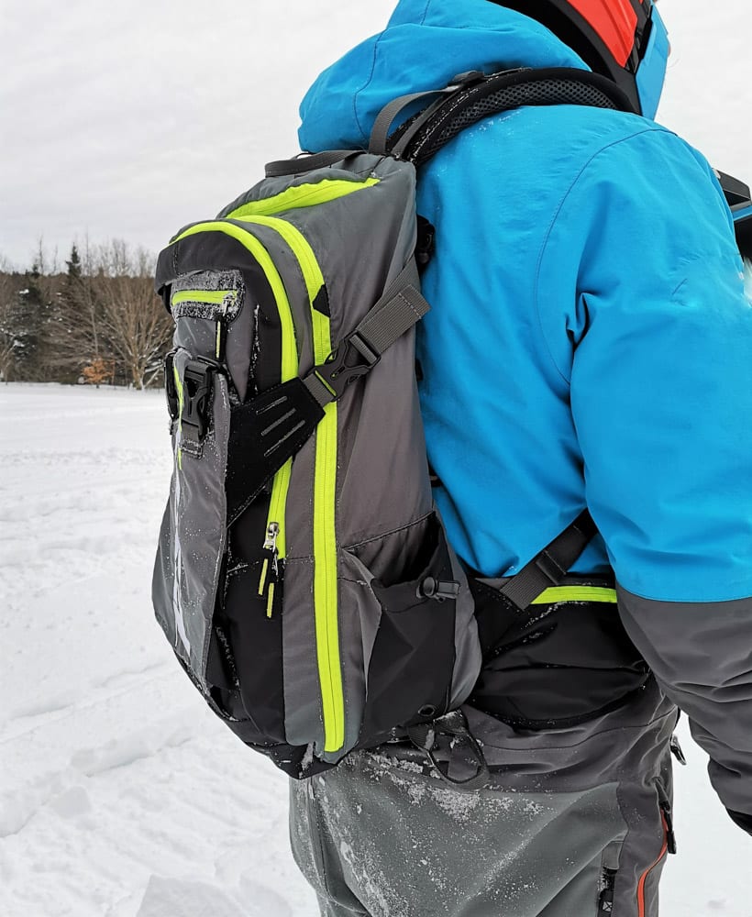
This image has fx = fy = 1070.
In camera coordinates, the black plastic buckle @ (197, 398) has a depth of 82.2 cm.
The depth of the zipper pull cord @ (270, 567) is 80.3 cm.
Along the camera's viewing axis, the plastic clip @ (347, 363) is 78.7 cm out.
